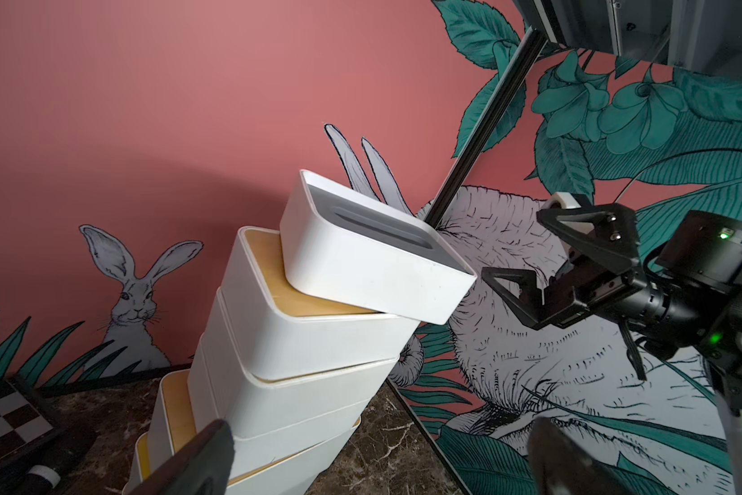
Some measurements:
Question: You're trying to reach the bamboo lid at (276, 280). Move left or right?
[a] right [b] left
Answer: [b]

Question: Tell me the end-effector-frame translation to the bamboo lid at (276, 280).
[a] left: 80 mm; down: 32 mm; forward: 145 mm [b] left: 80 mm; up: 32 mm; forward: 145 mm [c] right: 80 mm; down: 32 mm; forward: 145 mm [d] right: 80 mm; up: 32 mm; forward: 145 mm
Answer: [a]

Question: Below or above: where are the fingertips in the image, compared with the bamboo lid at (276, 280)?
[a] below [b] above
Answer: [a]

